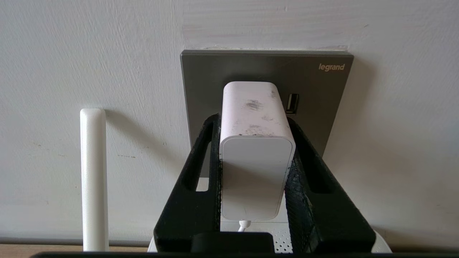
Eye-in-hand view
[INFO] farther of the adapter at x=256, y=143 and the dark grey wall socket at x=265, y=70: the dark grey wall socket
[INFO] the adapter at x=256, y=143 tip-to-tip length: 3 in
